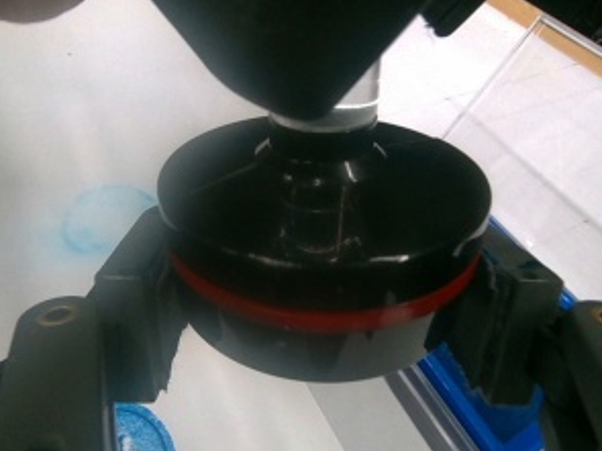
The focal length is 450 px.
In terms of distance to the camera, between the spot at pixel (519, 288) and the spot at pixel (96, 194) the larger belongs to the spot at pixel (96, 194).
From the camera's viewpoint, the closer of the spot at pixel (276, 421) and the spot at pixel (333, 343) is the spot at pixel (333, 343).
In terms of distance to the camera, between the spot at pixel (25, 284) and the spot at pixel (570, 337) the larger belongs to the spot at pixel (25, 284).
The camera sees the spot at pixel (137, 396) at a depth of 74 mm.
